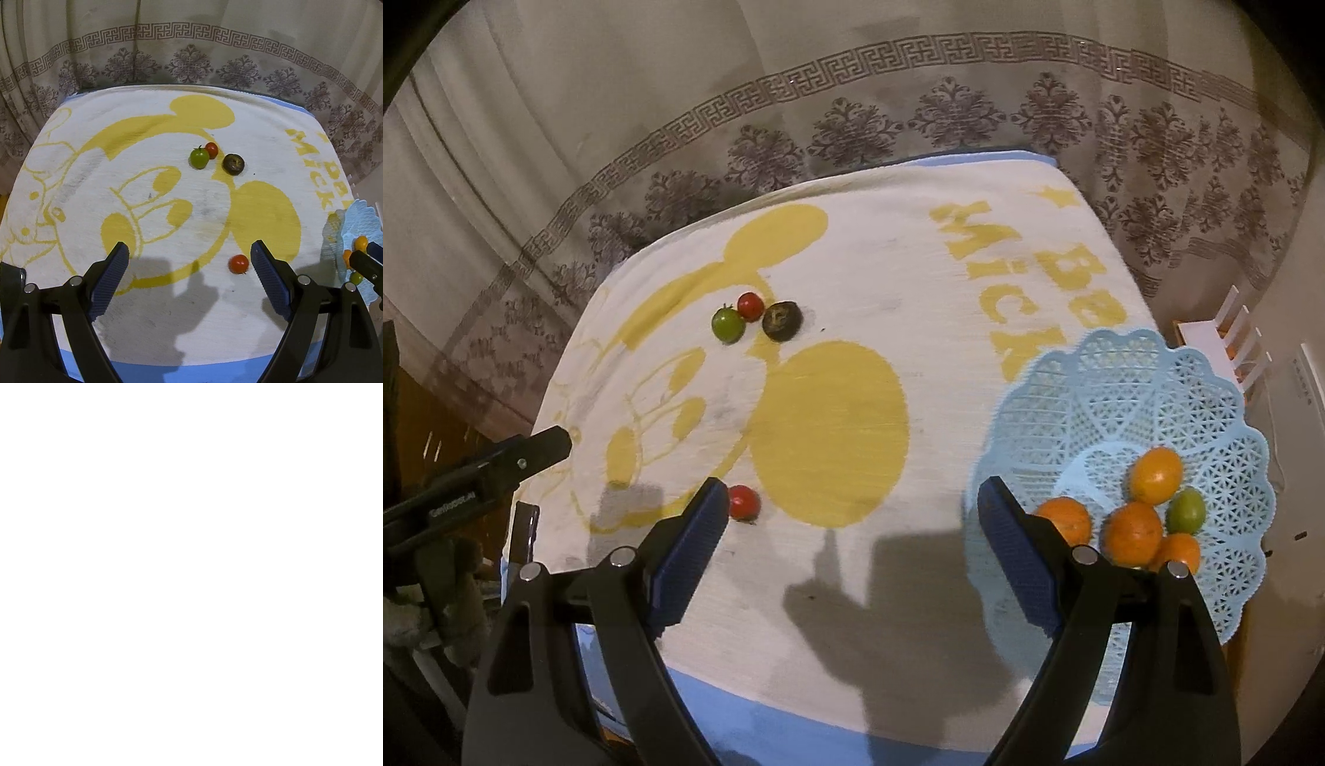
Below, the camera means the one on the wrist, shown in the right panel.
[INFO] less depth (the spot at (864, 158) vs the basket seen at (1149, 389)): the basket seen at (1149, 389)
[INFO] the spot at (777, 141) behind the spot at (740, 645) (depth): 10 inches
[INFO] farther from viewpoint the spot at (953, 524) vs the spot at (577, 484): the spot at (577, 484)
